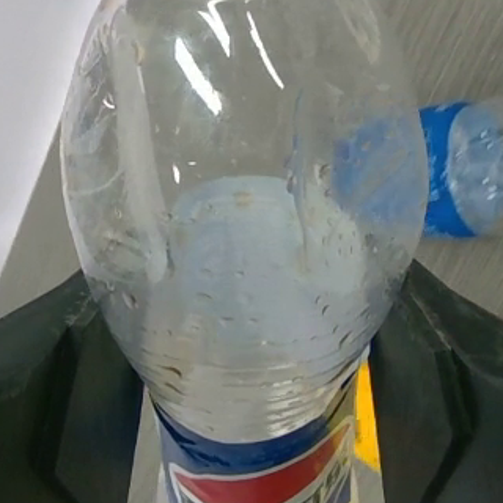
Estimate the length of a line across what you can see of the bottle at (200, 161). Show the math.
Physical span ≈ 5.3 cm
Endpoints: (63, 161), (425, 161)
Span in pixels = 425 - 63 = 362 px
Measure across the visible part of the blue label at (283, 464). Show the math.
Physical span ≈ 3.6 cm
Endpoints: (165, 475), (352, 458)
Span in pixels = √((352 - 165)² + (475 - 458)²) = 188 px
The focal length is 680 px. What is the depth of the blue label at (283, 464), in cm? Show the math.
Distance = focal length · physical span / span in pixels = 680 · 3.6 / 188 = 13.0 cm
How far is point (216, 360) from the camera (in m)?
0.10
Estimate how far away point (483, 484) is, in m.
0.06
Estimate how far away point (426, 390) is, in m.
0.08
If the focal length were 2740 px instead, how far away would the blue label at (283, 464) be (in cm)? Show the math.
Distance = focal length · physical span / span in pixels = 2740 · 3.6 / 188 = 52.5 cm
